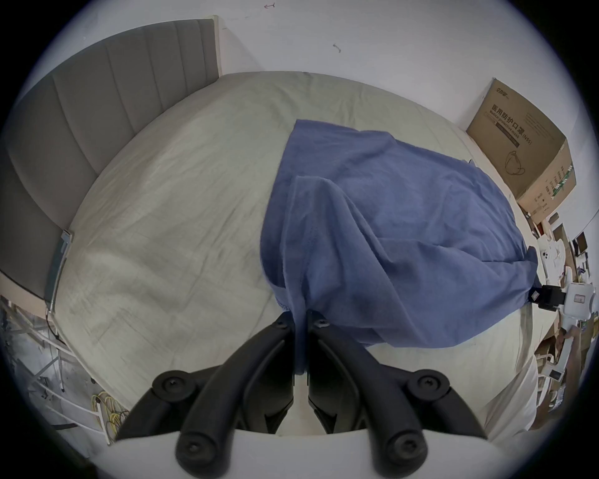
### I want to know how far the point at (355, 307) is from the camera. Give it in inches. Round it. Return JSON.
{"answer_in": 5}

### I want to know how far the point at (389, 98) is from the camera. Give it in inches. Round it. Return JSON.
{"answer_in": 21}

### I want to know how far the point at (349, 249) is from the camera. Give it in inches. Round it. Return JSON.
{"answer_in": 6}

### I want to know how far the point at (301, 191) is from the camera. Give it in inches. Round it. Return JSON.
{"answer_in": 7}

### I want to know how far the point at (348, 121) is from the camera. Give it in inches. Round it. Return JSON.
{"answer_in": 13}

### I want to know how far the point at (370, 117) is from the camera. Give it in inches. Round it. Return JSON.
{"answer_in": 14}

